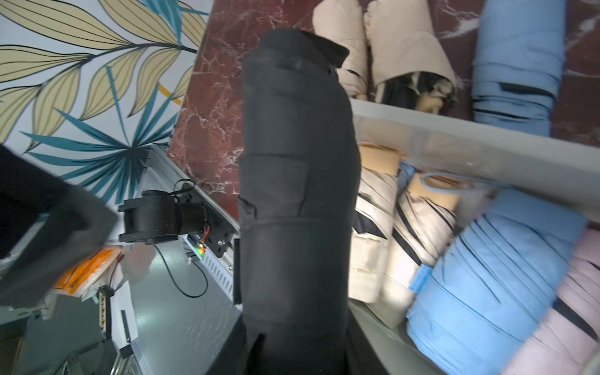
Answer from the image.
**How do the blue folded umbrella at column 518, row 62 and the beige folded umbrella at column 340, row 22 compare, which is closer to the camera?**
blue folded umbrella

